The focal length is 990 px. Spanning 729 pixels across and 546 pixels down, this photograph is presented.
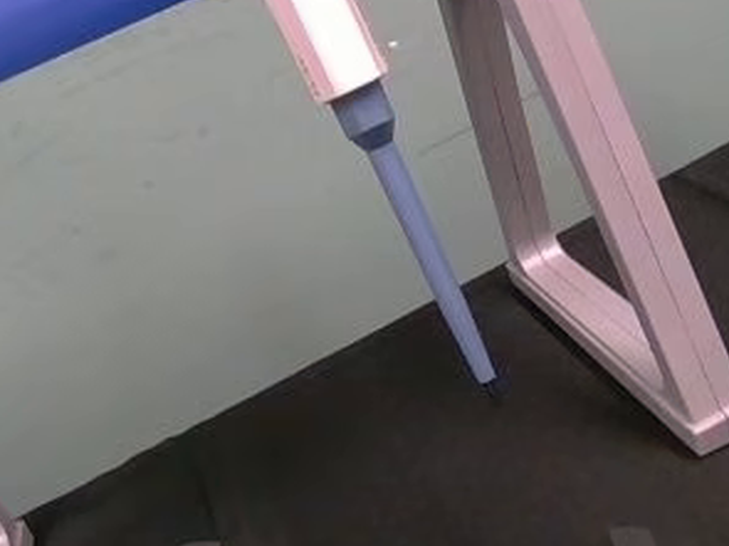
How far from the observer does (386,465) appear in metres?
0.375

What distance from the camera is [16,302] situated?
2.265ft

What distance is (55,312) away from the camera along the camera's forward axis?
70.3 centimetres

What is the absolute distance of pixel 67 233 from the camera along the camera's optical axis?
0.682m

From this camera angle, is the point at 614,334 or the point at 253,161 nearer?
the point at 614,334

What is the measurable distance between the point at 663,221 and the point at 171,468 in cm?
24.1

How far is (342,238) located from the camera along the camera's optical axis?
2.425 feet

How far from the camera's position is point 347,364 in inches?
17.27

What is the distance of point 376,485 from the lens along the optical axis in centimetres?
36.8

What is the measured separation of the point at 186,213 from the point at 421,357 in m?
0.324

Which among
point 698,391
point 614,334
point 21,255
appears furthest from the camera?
point 21,255

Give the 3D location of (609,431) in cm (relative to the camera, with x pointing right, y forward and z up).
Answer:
(8.5, 34.4, -5.5)

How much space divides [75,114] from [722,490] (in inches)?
19.23

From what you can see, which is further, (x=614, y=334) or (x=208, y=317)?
(x=208, y=317)

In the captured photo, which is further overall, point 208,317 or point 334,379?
point 208,317

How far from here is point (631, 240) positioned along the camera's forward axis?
0.297m

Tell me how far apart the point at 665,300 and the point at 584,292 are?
9.9cm

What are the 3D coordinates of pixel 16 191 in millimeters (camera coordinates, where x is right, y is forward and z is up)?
(-233, 658, 55)

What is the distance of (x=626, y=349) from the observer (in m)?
0.358

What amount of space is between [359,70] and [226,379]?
53.6 centimetres

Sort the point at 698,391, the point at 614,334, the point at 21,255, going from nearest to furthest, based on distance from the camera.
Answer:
the point at 698,391
the point at 614,334
the point at 21,255

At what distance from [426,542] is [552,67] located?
0.162 metres

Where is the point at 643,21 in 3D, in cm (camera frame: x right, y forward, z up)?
(21.7, 74.7, 19.6)
